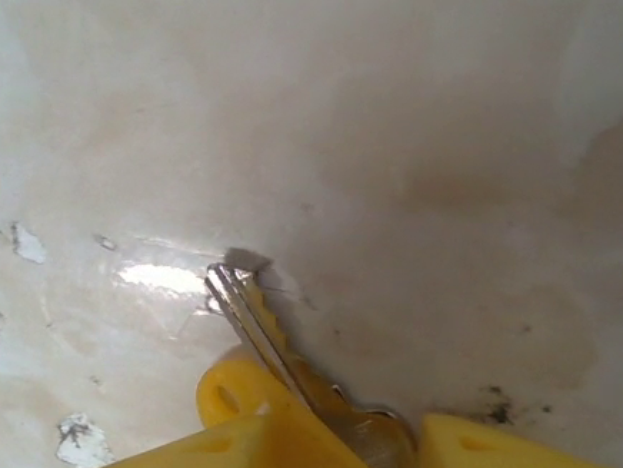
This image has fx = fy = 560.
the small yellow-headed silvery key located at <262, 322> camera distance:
9.3 cm
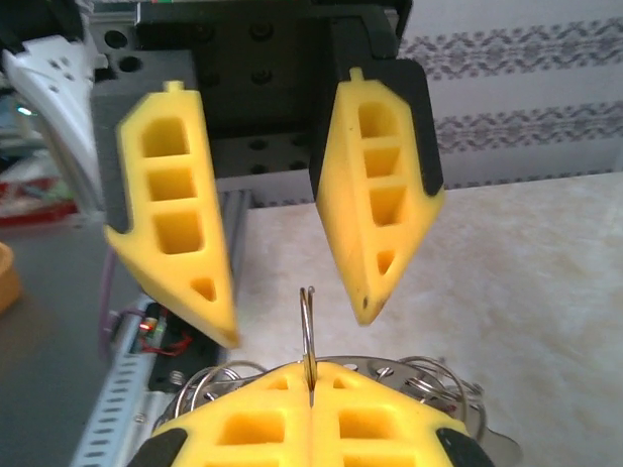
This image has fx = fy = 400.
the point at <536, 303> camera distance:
46.5 cm
